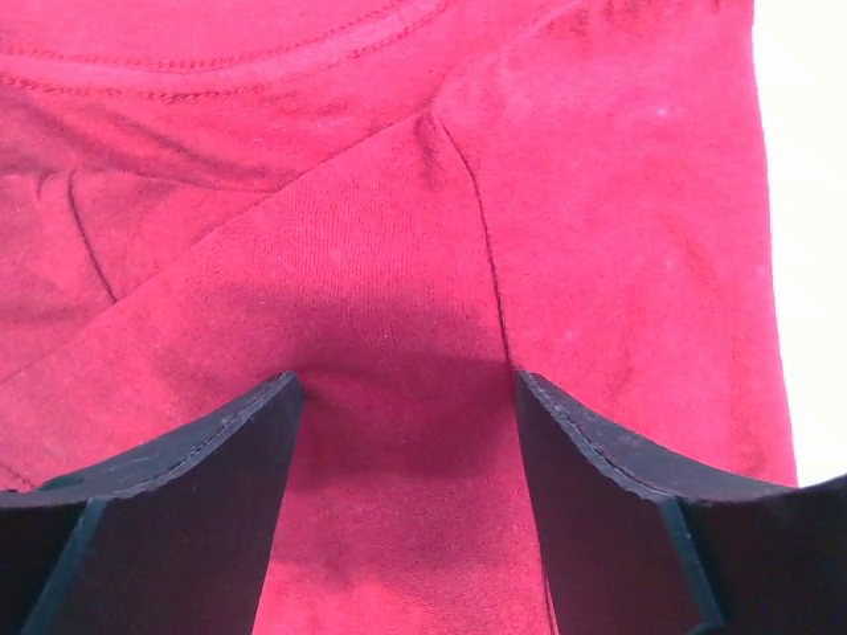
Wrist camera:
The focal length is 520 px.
Prompt: Tool tip moves 1.5 cm along its heading. Still short of the red cloth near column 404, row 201 afterwards?
Options: Yes | No
Response: Yes

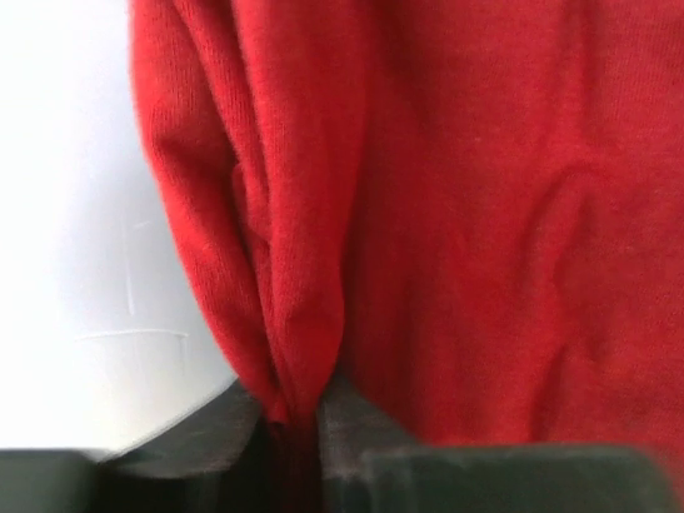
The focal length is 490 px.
Prompt: Tool tip moves 1.7 cm along its heading. Still short of the red cloth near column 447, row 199 afterwards?
Options: No | Yes
Response: Yes

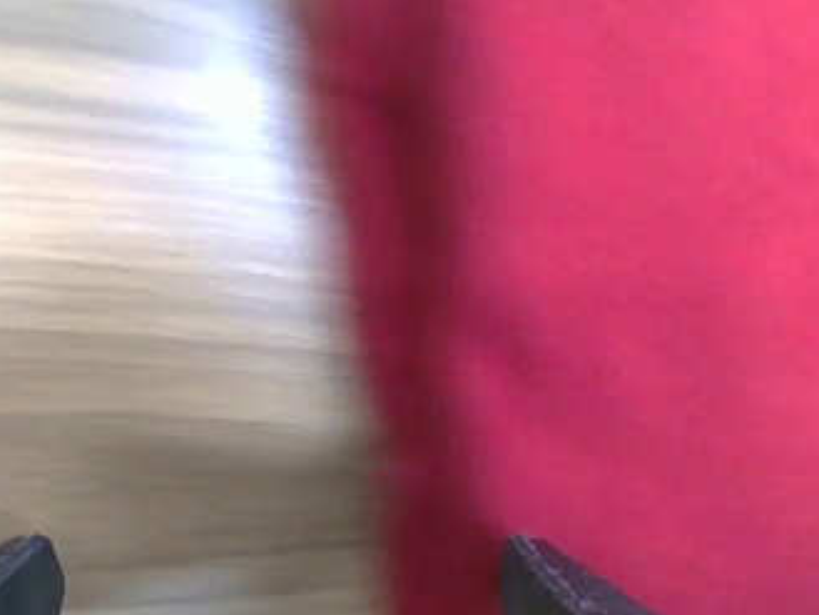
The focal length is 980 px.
Prompt: Tool tip moves 4 cm along its heading. Still short of the red cloth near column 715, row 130 afterwards?
Options: No | Yes
Response: Yes

